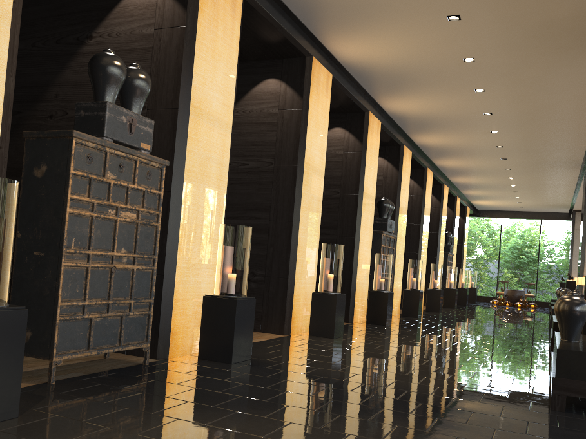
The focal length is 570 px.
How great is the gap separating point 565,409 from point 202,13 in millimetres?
5059

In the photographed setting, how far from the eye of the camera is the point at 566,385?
460cm

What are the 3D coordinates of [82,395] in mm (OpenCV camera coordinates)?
(-1480, 1238, 3970)

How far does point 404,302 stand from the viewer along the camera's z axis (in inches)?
542

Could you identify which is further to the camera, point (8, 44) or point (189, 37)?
point (189, 37)

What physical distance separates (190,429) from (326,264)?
5.27 m

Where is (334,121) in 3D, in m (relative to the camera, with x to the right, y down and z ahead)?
(0.84, -1.95, 11.49)

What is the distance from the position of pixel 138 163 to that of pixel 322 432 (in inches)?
113

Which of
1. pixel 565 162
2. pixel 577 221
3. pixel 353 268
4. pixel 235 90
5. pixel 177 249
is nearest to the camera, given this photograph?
pixel 177 249

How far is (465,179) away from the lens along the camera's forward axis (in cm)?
1930

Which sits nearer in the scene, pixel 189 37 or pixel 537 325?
pixel 189 37

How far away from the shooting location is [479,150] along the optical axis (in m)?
14.8

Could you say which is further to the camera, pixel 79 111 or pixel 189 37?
pixel 189 37

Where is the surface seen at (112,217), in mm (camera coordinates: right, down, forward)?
(-1505, -11, 4792)

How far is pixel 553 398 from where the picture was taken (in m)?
4.63

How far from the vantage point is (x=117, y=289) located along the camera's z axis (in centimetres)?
489

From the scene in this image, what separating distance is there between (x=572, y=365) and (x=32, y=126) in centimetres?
606

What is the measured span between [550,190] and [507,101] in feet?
35.7

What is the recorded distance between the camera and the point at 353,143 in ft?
37.0

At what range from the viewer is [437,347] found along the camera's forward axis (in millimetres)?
8225

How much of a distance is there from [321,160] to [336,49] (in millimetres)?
1698

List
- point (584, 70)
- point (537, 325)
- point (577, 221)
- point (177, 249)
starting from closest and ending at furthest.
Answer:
point (177, 249), point (584, 70), point (537, 325), point (577, 221)

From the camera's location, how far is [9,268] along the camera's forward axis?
132 inches
